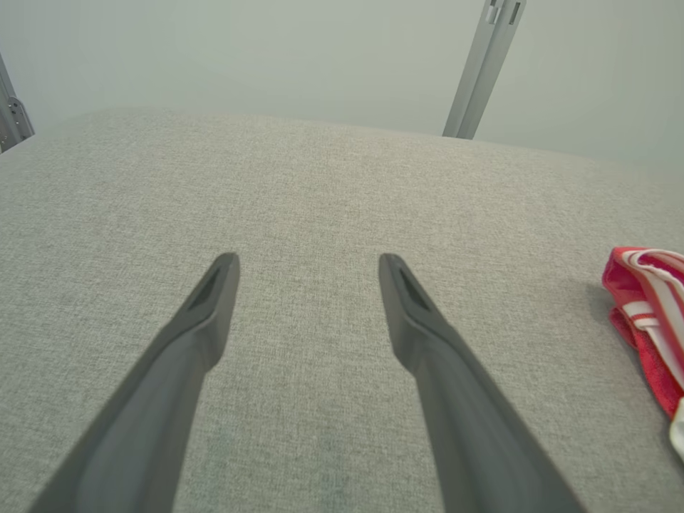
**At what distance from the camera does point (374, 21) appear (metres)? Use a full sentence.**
Measured from the camera, point (374, 21) is 0.594 m away.

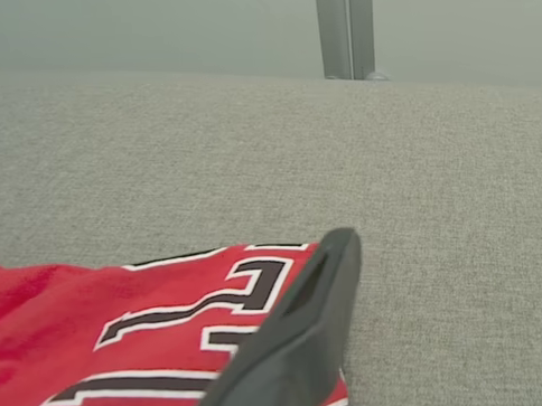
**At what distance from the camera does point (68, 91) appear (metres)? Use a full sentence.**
Measured from the camera, point (68, 91) is 0.456 m away.

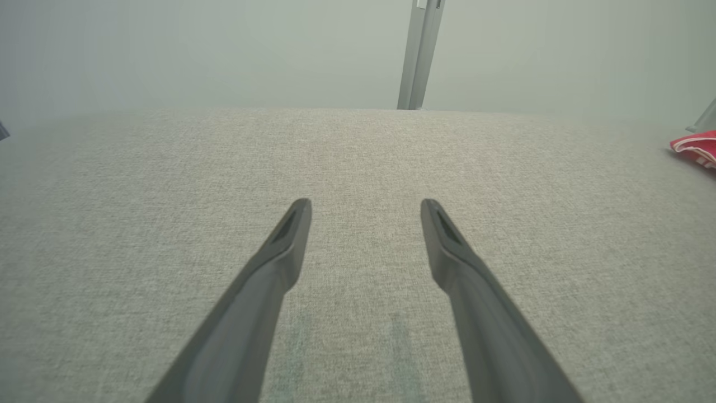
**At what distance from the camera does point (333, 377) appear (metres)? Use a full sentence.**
Measured from the camera, point (333, 377) is 0.120 m away.

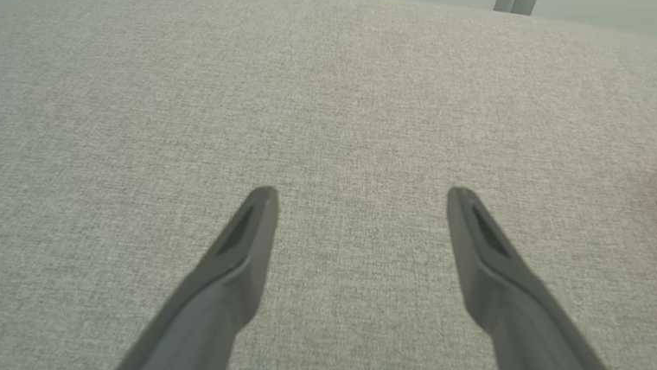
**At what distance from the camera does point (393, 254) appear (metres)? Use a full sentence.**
Measured from the camera, point (393, 254) is 0.177 m away.

